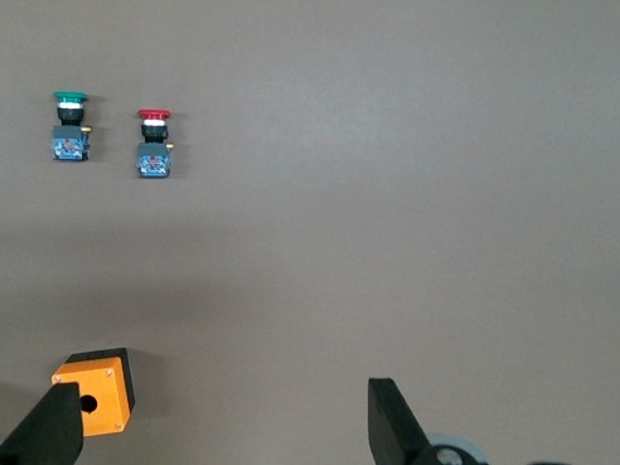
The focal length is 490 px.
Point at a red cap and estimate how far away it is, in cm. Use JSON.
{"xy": [149, 114], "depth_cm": 55.7}
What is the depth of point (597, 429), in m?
0.645
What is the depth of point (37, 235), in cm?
60.0
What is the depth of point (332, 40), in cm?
58.2
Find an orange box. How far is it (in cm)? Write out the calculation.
Location: (101, 373)
Edge pixels: (87, 353), (99, 433)
Apparent size = √((99 - 87)² + (433 - 353)²) = 81 px
Actual size ≈ 9.3 cm
Distance from the camera = focal length · actual size / apparent size = 490 · 9.3 / 81 = 56.3 cm
